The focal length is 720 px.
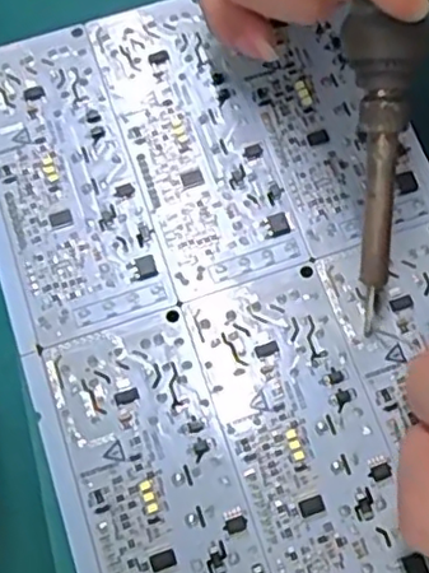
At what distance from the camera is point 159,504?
19.5 cm

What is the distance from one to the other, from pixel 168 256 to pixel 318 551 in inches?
3.76

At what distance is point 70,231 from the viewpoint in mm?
225

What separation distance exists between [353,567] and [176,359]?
0.075m

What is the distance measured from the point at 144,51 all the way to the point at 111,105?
23 mm

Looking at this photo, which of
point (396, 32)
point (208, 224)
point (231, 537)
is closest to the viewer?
point (396, 32)

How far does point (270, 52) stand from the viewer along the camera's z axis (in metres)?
0.215

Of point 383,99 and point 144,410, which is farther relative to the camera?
point 144,410

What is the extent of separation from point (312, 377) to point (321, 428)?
0.015 m

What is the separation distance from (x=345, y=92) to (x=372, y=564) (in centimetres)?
14.6

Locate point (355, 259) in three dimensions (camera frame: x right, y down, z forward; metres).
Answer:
(0.043, -0.008, 0.218)

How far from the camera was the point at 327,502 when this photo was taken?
0.193 metres

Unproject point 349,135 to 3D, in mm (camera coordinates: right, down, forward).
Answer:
(43, -48, 231)

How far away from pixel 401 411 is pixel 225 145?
0.325 ft

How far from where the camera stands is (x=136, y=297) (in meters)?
0.217

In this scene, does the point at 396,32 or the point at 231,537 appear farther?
the point at 231,537

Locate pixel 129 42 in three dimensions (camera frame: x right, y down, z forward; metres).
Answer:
(-0.028, -0.080, 0.247)

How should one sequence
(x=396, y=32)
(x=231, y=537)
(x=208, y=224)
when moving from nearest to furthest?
(x=396, y=32)
(x=231, y=537)
(x=208, y=224)

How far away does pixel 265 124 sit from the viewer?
0.770ft

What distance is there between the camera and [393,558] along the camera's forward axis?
0.613ft

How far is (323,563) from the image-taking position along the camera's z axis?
188 mm

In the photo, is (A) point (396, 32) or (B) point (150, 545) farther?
(B) point (150, 545)

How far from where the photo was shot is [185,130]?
0.773ft
